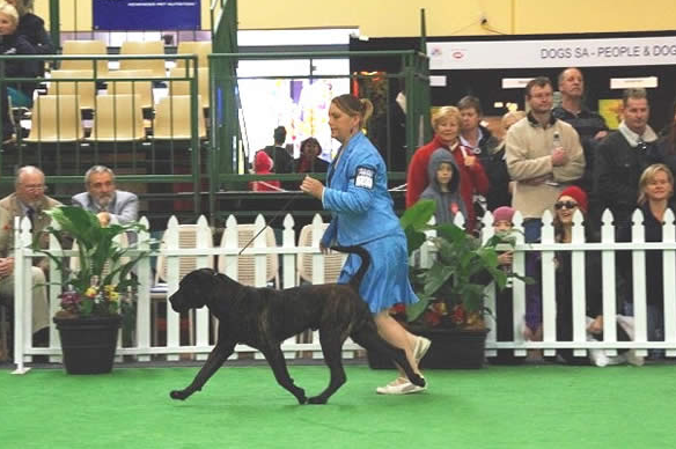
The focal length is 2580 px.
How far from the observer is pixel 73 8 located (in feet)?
92.2

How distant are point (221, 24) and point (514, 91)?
586 centimetres

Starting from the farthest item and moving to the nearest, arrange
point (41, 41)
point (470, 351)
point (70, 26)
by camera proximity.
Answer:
point (70, 26), point (41, 41), point (470, 351)

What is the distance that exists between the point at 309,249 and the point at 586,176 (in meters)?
2.21

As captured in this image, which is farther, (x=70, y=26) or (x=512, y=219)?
(x=70, y=26)

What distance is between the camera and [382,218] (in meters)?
12.8

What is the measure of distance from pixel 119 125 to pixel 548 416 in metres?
7.93

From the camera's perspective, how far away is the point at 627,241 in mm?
15520

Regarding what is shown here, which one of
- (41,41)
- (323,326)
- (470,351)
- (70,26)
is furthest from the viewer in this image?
(70,26)

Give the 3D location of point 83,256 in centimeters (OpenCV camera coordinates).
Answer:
(-148, 19, 1500)

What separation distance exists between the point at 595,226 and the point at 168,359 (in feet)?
9.41

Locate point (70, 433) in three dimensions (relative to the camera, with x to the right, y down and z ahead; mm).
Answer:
(-1156, 902, 11106)

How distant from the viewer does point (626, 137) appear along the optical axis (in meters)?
16.1

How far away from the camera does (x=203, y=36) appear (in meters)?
26.4

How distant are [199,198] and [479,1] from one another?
35.3 feet

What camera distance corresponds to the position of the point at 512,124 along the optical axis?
17.5 metres

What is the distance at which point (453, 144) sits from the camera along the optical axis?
1573cm

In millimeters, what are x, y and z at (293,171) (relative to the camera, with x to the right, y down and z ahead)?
(-318, -376, 18367)

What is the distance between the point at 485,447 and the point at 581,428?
889mm

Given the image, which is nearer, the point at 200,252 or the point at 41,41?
the point at 200,252

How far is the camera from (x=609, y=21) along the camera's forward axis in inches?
1105

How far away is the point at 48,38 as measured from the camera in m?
21.5
